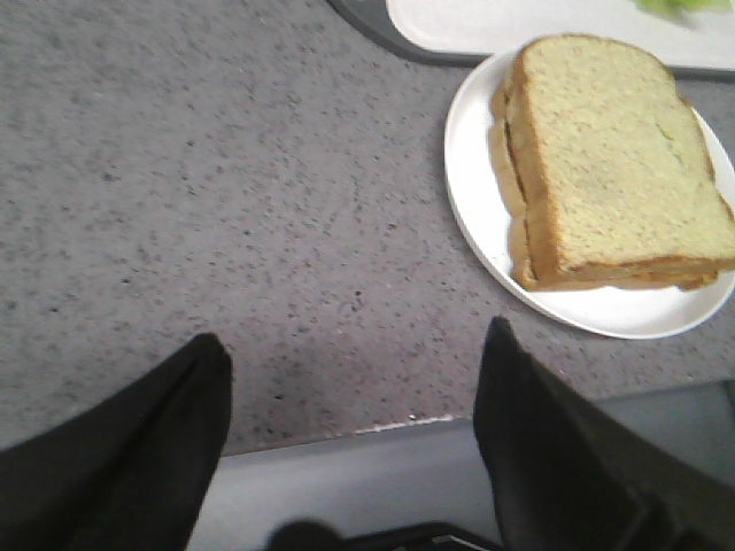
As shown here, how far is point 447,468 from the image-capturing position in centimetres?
24.9

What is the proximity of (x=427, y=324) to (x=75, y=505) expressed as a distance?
0.218m

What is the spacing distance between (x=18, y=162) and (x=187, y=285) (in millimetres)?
92

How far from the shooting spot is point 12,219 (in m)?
0.241

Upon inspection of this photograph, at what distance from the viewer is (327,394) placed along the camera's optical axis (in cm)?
24.7

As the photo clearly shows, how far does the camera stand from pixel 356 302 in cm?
26.7

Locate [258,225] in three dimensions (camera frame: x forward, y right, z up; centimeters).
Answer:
(26.8, -5.2, 1.2)

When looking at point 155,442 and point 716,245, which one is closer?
point 155,442

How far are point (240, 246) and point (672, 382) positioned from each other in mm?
230

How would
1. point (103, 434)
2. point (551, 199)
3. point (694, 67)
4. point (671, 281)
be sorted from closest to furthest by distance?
point (103, 434)
point (551, 199)
point (671, 281)
point (694, 67)

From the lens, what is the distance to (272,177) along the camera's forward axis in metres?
0.280

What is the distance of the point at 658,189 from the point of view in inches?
11.34

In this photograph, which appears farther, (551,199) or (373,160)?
(373,160)

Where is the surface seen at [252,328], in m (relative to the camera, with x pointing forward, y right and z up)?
(0.249, -0.051, -0.035)

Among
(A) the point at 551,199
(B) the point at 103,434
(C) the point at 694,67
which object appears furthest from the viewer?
(C) the point at 694,67

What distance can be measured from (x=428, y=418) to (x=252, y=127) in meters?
0.166

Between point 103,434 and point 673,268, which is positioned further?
point 673,268

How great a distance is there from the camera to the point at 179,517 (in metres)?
0.090

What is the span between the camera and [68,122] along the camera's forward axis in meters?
0.263

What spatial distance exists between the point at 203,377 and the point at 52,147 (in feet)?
0.677

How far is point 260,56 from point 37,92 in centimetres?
10.8

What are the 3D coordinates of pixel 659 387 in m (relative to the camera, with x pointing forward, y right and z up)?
(0.291, 0.149, -0.071)

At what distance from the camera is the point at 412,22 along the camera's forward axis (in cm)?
33.4
